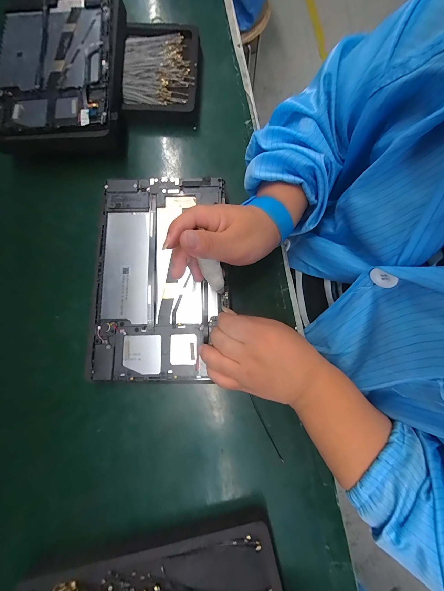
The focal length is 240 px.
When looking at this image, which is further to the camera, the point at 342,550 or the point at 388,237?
the point at 342,550

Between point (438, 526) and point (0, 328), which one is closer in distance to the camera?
point (438, 526)

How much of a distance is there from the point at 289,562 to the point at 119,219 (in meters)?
0.407

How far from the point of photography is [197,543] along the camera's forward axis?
0.752ft

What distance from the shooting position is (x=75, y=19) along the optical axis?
0.322 meters

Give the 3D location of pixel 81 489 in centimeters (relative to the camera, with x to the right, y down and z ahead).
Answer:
(-15.2, 21.1, 25.8)

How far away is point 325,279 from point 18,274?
1.229 ft

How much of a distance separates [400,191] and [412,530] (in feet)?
0.779

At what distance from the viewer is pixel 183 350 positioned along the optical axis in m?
0.261

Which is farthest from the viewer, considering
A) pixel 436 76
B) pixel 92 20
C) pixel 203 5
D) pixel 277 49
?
pixel 277 49

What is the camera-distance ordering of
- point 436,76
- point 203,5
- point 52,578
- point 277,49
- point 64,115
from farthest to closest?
point 277,49, point 203,5, point 64,115, point 52,578, point 436,76

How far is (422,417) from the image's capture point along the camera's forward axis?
0.186 meters

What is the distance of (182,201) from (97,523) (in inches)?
14.33

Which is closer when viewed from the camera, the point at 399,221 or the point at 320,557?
the point at 399,221

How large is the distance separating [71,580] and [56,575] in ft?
0.050

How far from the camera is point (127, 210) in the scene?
0.290 meters

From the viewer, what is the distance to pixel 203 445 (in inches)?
10.43

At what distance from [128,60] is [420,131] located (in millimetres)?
391

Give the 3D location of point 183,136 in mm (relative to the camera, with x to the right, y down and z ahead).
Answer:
(-55, -228, 341)

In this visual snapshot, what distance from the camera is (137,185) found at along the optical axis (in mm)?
294

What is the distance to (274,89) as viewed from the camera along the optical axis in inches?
51.53

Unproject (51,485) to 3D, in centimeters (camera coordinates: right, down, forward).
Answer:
(-19.0, 21.2, 26.4)

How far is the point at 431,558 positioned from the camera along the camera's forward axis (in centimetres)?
15.3
